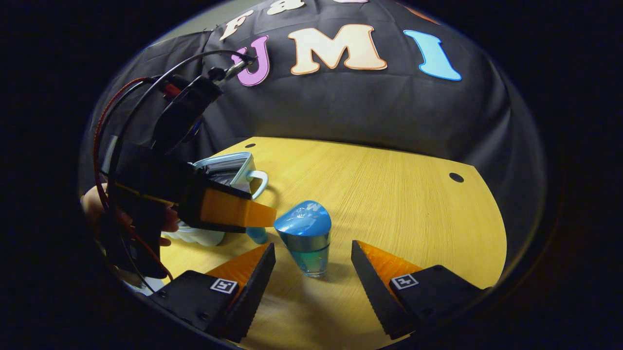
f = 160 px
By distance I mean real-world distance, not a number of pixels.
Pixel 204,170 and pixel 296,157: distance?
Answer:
~13 in.
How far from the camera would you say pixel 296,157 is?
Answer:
~22 in.
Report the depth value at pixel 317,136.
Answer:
~27 in.
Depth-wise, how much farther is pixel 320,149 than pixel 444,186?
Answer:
~11 in.
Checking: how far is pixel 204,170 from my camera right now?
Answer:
~18 in.
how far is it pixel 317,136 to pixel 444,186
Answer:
~22 in.
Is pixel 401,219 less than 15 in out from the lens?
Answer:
Yep.
